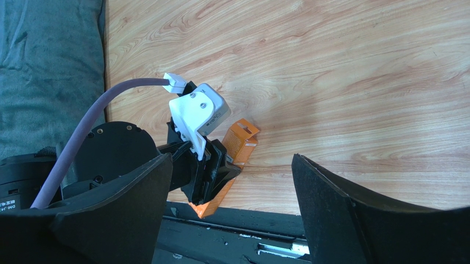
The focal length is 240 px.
(1) If the gripper were to line up with the box at pixel (x=239, y=141), would it shift left or right? Tell me briefly.
Solution: Relative to the end effector, the box at pixel (x=239, y=141) falls on the right.
(2) Question for the scene: gripper goes 0.3 meters ahead in its facing direction — is the box at pixel (x=239, y=141) still beyond it? Yes or no?
Solution: no
